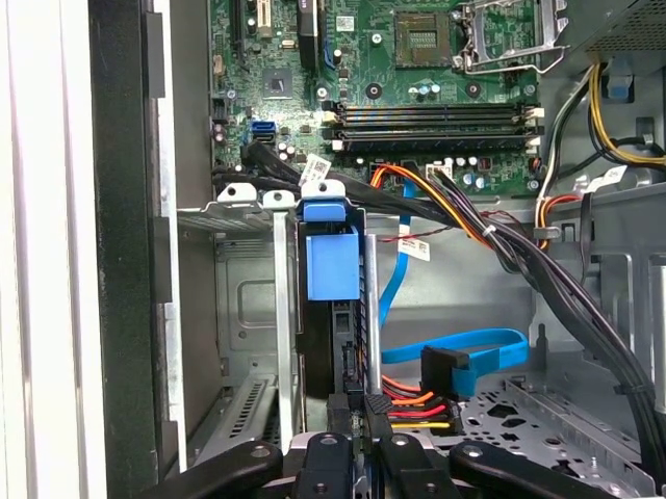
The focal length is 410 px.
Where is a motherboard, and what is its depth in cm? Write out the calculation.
Position in the image: (355, 83)
Edge pixels: (212, 98), (537, 98)
Size in pixels = 537 - 212 = 325 px
Real size ≈ 24.4 cm
Distance from the camera = focal length * real size / size in pixels = 410 * 24.4 / 325 = 30.8 cm
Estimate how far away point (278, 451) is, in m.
0.104
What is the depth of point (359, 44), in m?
0.308
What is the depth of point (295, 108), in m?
0.305
